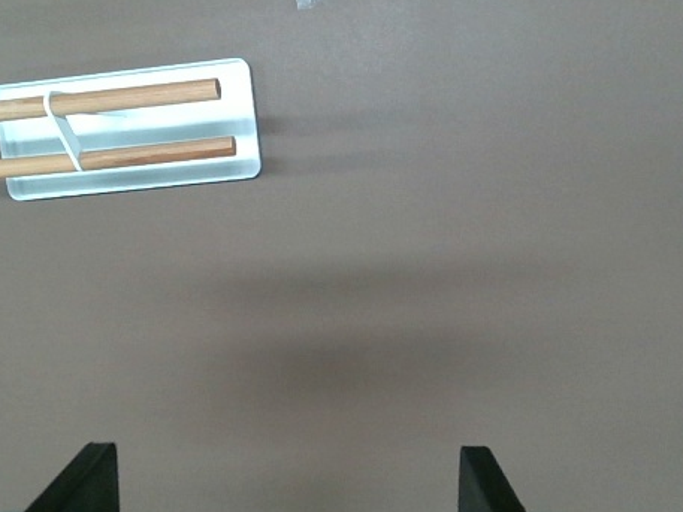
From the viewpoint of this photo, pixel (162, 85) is 387 millimeters away.
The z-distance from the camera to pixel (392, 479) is 579 millimeters.
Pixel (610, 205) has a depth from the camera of 520 millimeters.
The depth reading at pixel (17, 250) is 547 millimeters.
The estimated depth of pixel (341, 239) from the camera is 534 millimeters.
